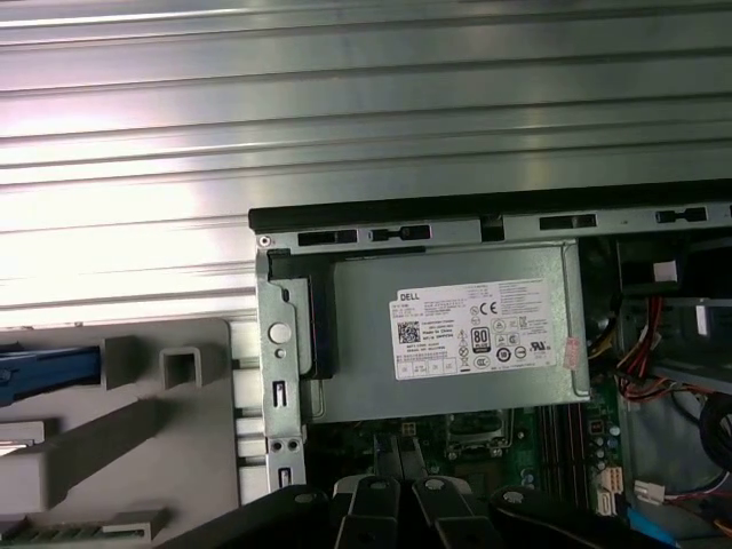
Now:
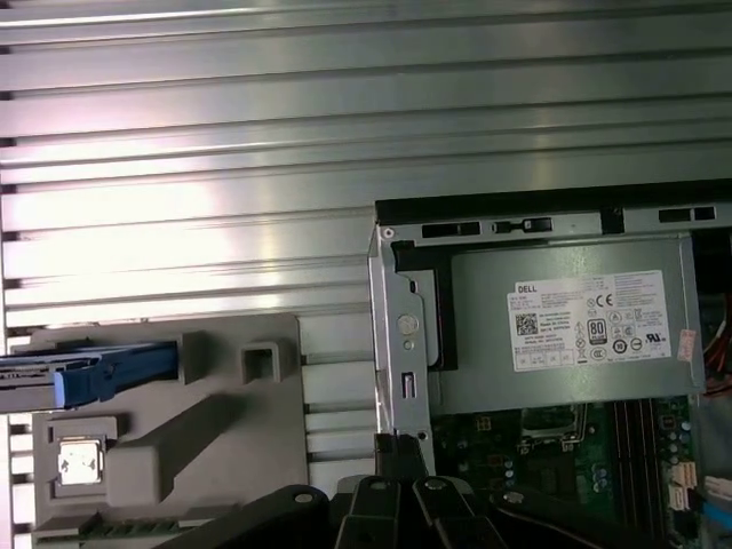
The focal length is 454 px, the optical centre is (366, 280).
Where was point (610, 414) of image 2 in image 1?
[538, 419]
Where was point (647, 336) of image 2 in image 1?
[532, 345]
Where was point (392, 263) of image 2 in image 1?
[266, 272]
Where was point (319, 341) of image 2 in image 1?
[251, 345]
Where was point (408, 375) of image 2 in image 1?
[280, 384]
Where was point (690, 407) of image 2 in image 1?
[620, 412]
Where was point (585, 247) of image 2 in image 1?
[468, 255]
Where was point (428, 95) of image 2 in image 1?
[361, 99]
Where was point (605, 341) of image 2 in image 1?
[489, 349]
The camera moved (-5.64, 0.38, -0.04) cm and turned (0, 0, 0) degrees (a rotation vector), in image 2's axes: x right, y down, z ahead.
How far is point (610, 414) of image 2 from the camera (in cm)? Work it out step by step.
Same point in image 1: (538, 419)
Lens distortion: small
Corrected for the turn = (538, 419) rotated by (0, 0, 0) degrees = (538, 419)
Parallax in x = 538 − 610 = -72 px
Pixels from centre = 538 − 366 = 172 px
Depth = (focal length × move right − pixels from centre × move ahead) / parallax = (454 × (-5.64) − 172 × (-0.04)) / (-72) = (-2560.56 − (-6.88)) / (-72) = -2553.68 / (-72) = 35.5 cm
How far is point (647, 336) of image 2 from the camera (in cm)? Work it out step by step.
Same point in image 1: (532, 345)
Lens distortion: small
Corrected for the turn = (532, 345) rotated by (0, 0, 0) degrees = (532, 345)
Parallax in x = 532 − 647 = -115 px
Pixels from centre = 532 − 366 = 166 px
Depth = (focal length × move right − pixels from centre × move ahead) / parallax = (454 × (-5.64) − 166 × (-0.04)) / (-115) = (-2560.56 − (-6.64)) / (-115) = -2553.92 / (-115) = 22.2 cm
